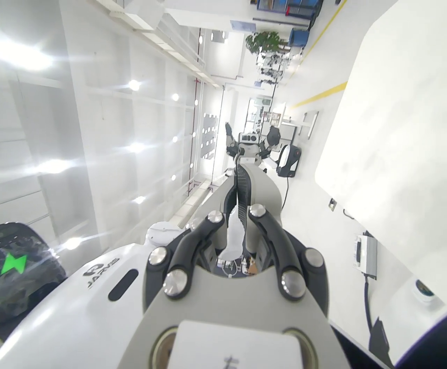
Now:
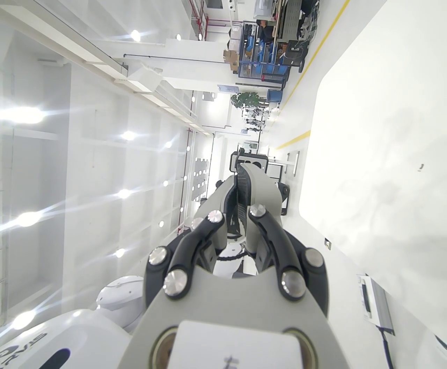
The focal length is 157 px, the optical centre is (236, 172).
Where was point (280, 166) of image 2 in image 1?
[294, 127]
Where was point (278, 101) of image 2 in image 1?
[302, 46]
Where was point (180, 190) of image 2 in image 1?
[189, 146]
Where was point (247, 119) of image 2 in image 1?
[262, 69]
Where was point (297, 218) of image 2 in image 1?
[306, 182]
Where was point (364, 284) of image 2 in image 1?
[359, 241]
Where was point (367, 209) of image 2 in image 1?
[395, 183]
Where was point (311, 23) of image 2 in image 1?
out of view
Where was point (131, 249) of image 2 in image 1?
[149, 197]
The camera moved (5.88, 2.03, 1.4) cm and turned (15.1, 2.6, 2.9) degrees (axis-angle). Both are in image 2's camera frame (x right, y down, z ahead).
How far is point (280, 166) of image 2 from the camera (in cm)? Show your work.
Match in image 1: (294, 127)
Lens distortion: small
Without the rotation = (294, 127) rotated by (-15.1, -2.6, -2.9) degrees = (283, 167)
Shift in x = 283 - 280 = 3 px, too small to triangulate
Estimated depth ~ 390.5 cm
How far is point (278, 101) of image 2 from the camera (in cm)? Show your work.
Match in image 1: (302, 46)
Lens distortion: small
Without the rotation = (302, 46) rotated by (-15.1, -2.6, -2.9) degrees = (280, 102)
Shift in x = 280 - 278 = 2 px, too small to triangulate
Estimated depth ~ 511.5 cm
